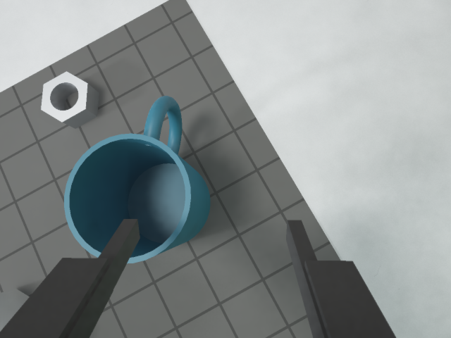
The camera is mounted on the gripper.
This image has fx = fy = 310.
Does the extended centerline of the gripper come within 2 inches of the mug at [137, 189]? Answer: No
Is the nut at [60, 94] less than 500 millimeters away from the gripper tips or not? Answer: Yes
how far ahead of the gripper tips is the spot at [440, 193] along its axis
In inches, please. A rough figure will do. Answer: ~4 inches
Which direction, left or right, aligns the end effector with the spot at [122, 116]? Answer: Left
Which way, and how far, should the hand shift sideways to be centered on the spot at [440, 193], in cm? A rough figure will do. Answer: Right by 17 centimeters
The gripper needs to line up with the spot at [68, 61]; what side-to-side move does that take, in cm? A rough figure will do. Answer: Left by 14 centimeters
